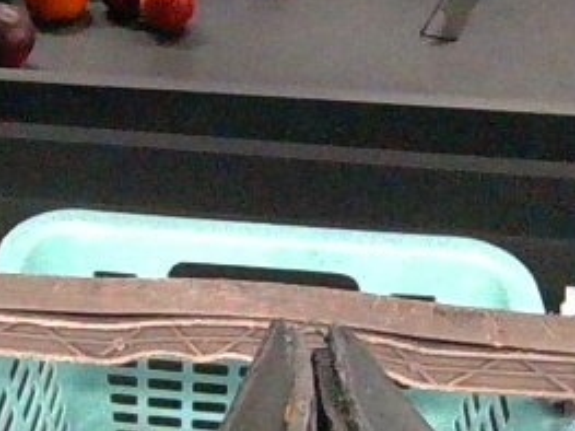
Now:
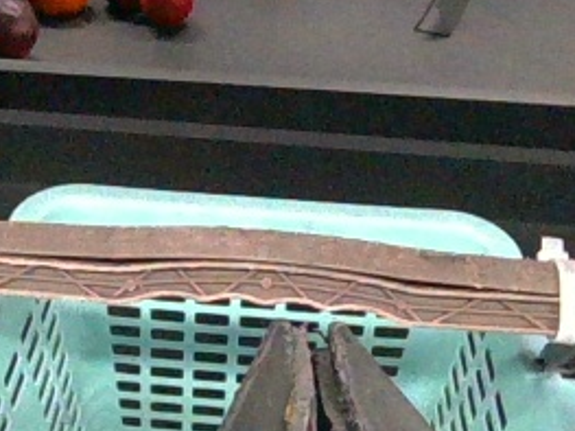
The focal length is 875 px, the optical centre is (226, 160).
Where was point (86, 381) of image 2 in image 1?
[80, 413]
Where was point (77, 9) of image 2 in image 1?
[75, 15]
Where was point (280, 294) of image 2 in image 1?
hidden
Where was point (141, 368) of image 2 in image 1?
[138, 399]
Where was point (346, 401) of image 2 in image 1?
on the gripper
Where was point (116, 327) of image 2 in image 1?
hidden
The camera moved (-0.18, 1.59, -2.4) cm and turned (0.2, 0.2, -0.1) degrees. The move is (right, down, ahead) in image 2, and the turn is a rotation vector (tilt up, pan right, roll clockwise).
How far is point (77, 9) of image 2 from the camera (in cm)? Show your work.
Same point in image 1: (75, 15)
Lens distortion: small
With the camera's turn undone = (75, 15) rotated by (-0.2, -0.2, 0.1) degrees = (72, 18)
Shift in y = 18 − 9 = 9 px, too small to triangulate
Depth ≈ 122.5 cm
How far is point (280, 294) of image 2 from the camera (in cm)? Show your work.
Same point in image 1: hidden, so can't triangulate
Depth ≈ 29.0 cm
